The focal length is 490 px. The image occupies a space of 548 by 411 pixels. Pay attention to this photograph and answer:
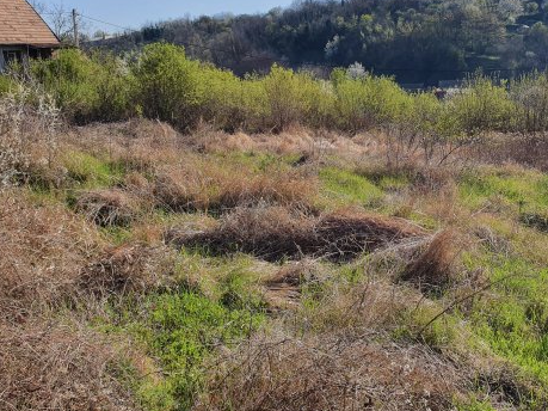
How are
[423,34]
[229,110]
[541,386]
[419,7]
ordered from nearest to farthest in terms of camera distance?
[541,386] < [229,110] < [423,34] < [419,7]

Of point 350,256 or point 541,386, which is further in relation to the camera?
point 350,256

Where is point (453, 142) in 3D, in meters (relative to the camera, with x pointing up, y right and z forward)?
(1.51, 4.32, 11.79)

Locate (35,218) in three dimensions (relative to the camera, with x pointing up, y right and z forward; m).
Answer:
(-0.12, -2.33, 4.85)

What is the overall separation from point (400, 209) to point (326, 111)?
9904 mm

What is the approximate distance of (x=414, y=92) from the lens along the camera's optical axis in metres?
19.2

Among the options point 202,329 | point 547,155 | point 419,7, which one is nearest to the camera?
point 202,329

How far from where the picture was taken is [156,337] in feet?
12.2

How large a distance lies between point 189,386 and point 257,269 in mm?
1892

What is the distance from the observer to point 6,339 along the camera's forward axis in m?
2.86

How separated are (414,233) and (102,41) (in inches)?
1893

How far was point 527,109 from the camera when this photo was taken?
1473 cm

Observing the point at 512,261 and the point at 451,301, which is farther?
the point at 512,261

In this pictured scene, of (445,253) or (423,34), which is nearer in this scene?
(445,253)

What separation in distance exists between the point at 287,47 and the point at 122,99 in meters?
44.8

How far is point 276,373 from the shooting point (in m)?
2.95

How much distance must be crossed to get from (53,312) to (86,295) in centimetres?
38

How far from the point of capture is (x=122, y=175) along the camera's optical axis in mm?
7763

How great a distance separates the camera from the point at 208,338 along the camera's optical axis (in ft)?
12.1

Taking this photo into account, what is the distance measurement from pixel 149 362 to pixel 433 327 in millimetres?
2073

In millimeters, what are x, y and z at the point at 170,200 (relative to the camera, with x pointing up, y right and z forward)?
(75, -1416, 6739)

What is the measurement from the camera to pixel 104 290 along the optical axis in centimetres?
422

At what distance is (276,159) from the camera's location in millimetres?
9865
